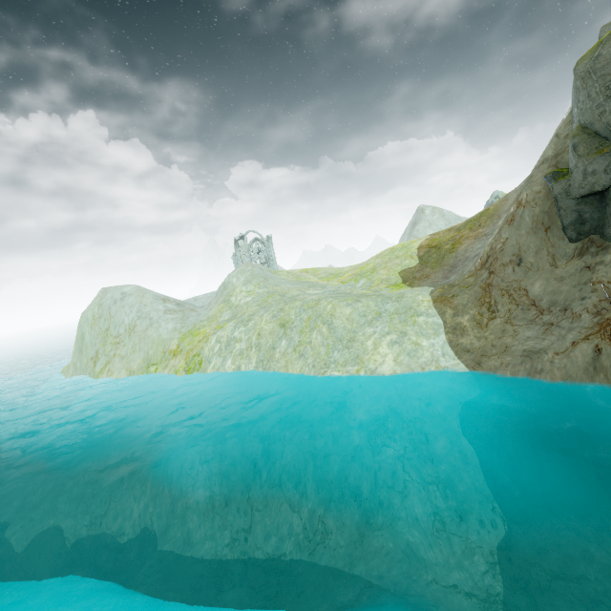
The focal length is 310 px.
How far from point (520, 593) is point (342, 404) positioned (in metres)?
8.87

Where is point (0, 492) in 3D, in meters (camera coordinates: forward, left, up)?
(23.41, 23.37, -14.30)

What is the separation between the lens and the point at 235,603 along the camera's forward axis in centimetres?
1246

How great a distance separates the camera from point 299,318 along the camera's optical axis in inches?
859

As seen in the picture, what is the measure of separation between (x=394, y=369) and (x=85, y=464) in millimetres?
22558

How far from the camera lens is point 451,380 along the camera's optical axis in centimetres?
1466

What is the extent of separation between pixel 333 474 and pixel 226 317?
17.7 m

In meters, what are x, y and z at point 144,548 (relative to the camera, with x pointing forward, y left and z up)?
(17.09, 9.00, -13.59)

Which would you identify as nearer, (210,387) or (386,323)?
(386,323)

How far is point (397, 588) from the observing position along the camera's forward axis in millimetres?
9922

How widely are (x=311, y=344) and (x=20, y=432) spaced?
2852 centimetres

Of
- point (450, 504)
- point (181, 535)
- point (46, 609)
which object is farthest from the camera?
point (181, 535)

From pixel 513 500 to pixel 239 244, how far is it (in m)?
54.0

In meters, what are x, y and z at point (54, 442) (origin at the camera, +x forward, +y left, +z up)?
(24.19, 19.84, -10.85)

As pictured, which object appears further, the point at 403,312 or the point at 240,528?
the point at 403,312

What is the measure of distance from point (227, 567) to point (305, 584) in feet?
12.9

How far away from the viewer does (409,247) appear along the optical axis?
29547 mm

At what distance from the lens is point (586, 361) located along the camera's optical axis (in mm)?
11508

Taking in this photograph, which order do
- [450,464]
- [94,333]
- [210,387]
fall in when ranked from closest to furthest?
[450,464], [210,387], [94,333]

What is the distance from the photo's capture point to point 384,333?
59.7 ft

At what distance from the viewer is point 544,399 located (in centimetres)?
1211

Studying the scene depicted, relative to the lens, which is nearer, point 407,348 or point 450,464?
point 450,464

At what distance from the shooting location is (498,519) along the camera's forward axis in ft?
35.9
